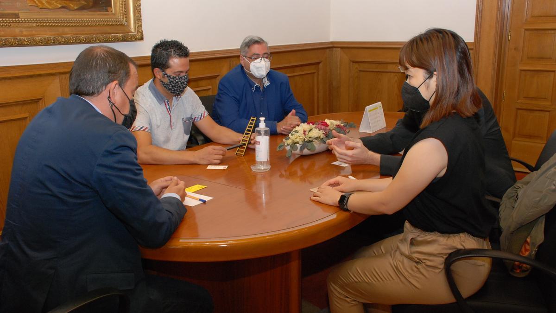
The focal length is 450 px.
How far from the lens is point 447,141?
1480 millimetres

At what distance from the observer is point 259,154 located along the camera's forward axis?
211cm

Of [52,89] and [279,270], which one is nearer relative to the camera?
[279,270]

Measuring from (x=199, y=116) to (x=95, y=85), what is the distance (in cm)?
139

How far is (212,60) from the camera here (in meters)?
4.09

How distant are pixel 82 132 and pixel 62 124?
80mm

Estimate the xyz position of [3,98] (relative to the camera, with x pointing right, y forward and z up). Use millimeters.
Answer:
(-1689, 2742, 358)

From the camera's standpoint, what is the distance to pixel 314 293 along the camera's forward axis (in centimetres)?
258

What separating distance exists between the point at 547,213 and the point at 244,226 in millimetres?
1074

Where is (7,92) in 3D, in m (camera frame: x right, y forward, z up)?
(-1.67, 2.76, 0.40)

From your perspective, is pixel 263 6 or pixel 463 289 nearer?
pixel 463 289

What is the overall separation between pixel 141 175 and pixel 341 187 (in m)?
0.84

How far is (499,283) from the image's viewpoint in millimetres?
1653

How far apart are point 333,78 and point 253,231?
4.37 m

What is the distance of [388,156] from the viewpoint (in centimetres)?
213

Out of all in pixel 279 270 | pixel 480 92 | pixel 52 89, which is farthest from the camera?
pixel 52 89

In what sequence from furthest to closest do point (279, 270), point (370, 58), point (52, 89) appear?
point (370, 58) > point (52, 89) > point (279, 270)

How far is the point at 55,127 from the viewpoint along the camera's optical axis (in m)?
1.32

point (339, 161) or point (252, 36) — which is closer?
point (339, 161)

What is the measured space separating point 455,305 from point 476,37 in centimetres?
359

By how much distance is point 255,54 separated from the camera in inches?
127

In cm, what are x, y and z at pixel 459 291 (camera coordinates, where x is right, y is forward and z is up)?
(63, 155, -47)

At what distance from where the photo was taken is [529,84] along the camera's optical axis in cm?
447
